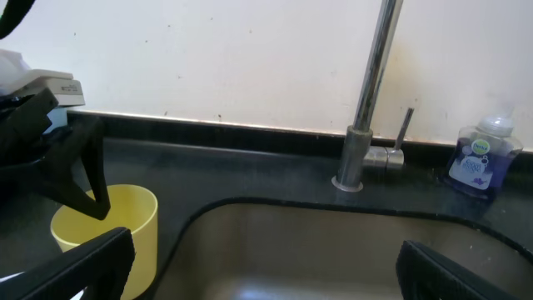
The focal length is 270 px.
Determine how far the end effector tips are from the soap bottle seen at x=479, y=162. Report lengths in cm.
roughly 41.8 centimeters
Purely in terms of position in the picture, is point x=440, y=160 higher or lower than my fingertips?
higher
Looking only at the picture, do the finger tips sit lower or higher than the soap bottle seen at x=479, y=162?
lower
